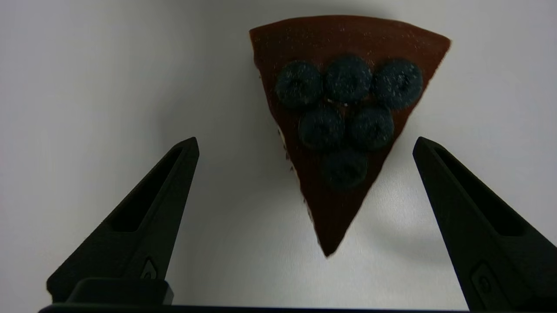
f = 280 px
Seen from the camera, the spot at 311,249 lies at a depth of 16.3 cm.
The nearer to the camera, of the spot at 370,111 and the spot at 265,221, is the spot at 370,111.
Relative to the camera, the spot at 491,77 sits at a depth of 14.6 cm.
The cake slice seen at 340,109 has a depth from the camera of 10.3 cm.
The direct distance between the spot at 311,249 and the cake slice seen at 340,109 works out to 9.3 cm.
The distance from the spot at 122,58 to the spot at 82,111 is 3.9 cm.
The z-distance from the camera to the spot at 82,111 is 15.8 cm.
